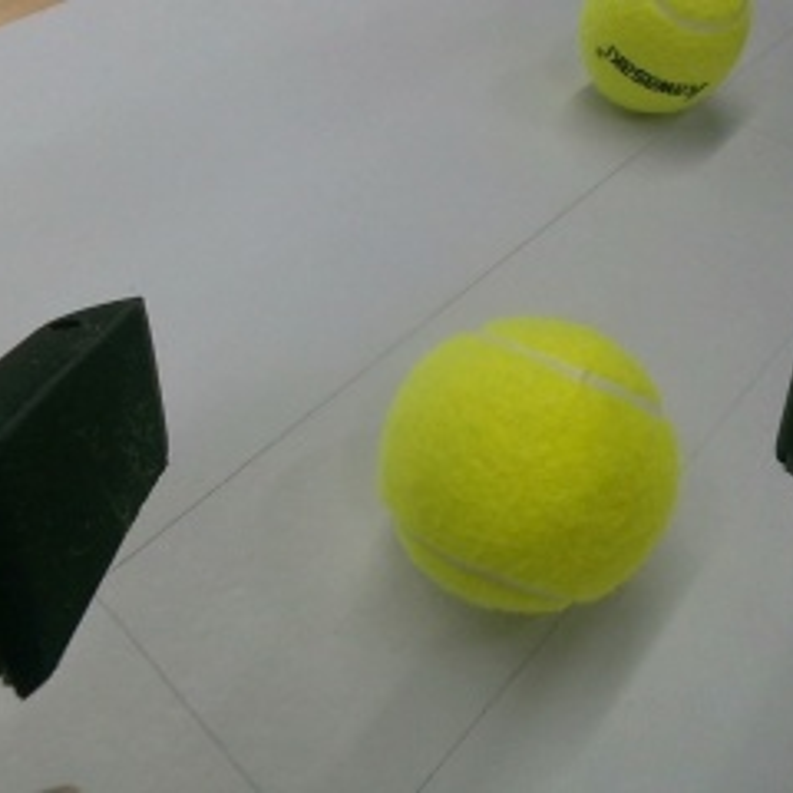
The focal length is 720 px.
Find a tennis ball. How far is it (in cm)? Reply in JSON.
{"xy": [530, 451], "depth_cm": 13.6}
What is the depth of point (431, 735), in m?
0.160
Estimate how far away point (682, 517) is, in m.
0.194
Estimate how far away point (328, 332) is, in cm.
23.5
